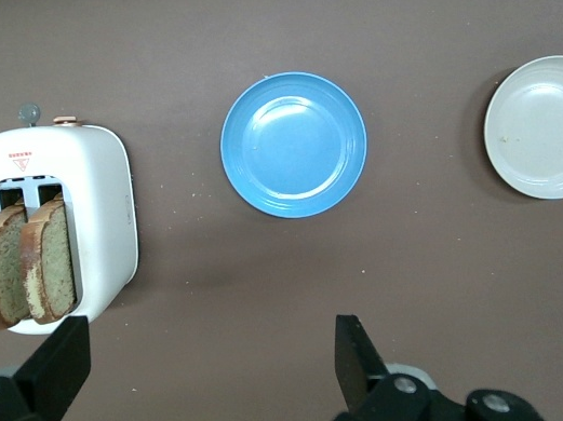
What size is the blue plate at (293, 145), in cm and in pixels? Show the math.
True size: about 19.7 cm
Opposite edges: (293, 72), (293, 217)
Size in the image = 217 - 72 = 145 px
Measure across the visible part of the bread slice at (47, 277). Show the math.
True size: about 10.4 cm
Opposite edges: (39, 209), (53, 320)
Size in the image = sqrt((53 - 39)^2 + (320 - 209)^2) = 112 px
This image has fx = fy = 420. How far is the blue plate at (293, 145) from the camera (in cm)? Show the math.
Depth = focal length * true size / size in the image = 420 * 19.7 / 145 = 57.1 cm
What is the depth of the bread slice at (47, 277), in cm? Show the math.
Depth = focal length * true size / size in the image = 420 * 10.4 / 112 = 39.0 cm
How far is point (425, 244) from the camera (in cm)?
60.7
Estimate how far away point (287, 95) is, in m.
0.575
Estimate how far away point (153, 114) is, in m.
0.587
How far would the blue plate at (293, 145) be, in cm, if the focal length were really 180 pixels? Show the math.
Depth = focal length * true size / size in the image = 180 * 19.7 / 145 = 24.5 cm
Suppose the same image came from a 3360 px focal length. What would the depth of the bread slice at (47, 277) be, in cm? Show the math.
Depth = focal length * true size / size in the image = 3360 * 10.4 / 112 = 312.0 cm
